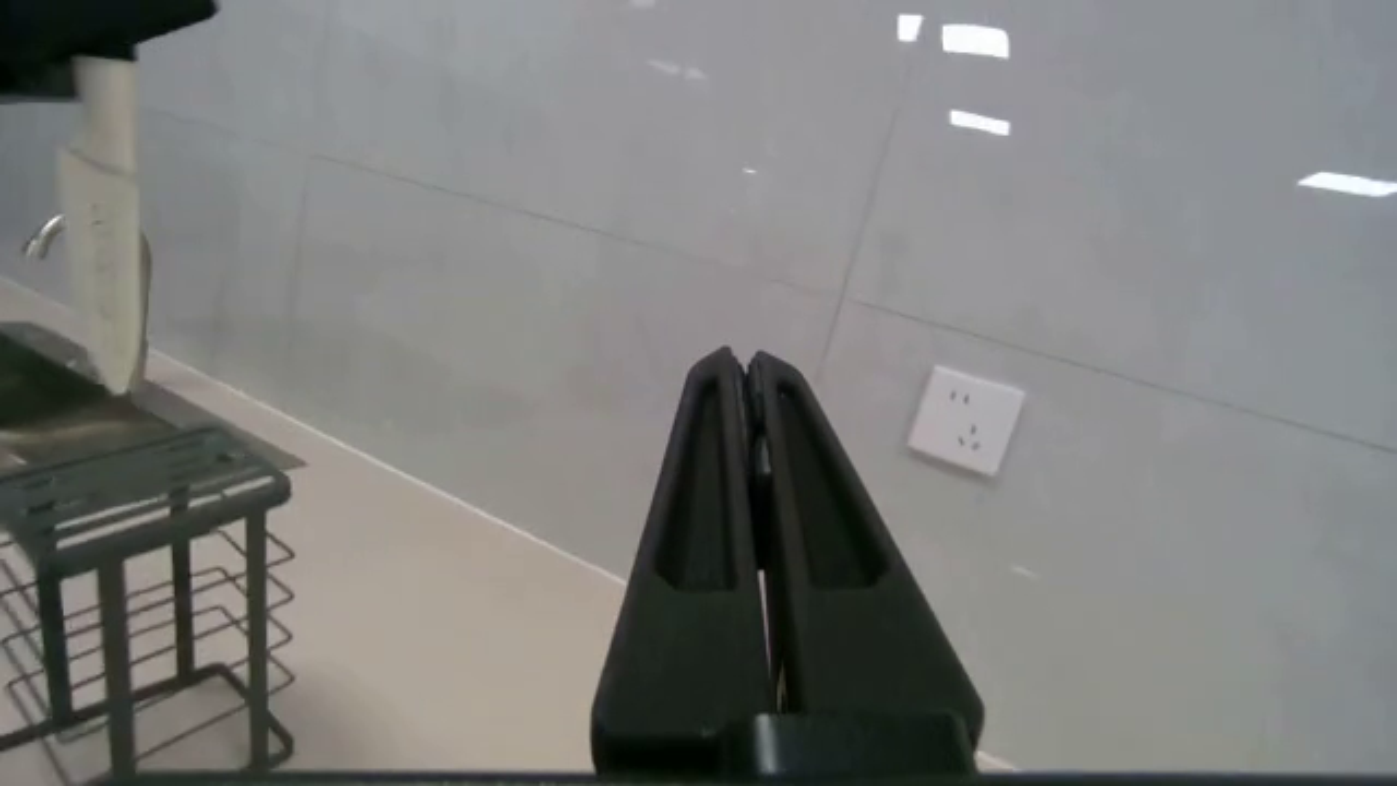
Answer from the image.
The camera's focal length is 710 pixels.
Is the measured width of the wall socket above 18 cm?
Options: No | Yes
-> No
Does the wall socket need moving right or left to be centred horizontally in the frame?
Options: right | left
-> left
